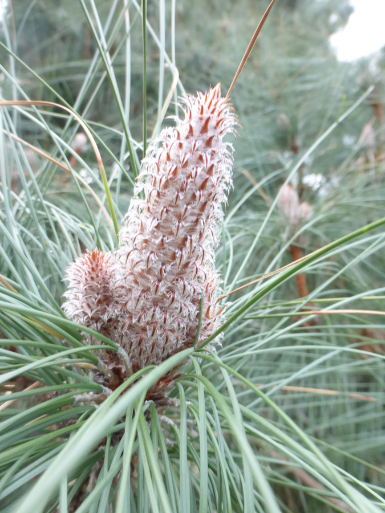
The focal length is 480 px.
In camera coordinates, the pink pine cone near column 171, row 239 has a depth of 0.134 m.
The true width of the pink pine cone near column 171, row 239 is 0.026 m.
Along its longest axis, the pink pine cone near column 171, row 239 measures 0.085 m.
